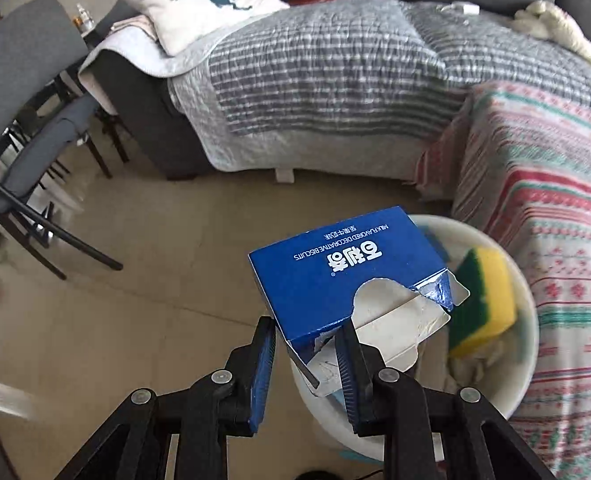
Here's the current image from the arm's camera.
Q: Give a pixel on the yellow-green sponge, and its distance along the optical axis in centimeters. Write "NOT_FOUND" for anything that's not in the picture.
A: x=486, y=298, 14.1 cm
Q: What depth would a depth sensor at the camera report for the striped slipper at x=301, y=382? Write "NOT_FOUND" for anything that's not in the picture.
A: NOT_FOUND
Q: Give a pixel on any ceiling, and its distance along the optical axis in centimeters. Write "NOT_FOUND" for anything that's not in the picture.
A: NOT_FOUND
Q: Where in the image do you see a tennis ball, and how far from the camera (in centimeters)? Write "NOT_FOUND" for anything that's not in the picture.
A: NOT_FOUND
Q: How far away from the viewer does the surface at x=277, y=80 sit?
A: The depth is 42.3 cm.
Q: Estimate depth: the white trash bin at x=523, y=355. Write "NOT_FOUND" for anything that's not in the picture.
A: Roughly 12.5 cm.
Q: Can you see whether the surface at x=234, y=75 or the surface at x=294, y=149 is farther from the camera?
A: The surface at x=294, y=149 is more distant.
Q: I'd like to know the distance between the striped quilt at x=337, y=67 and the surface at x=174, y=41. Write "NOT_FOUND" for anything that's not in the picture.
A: Close to 37.2 cm.
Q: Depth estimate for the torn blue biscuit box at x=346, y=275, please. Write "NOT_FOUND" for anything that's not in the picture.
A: Roughly 10.9 cm.
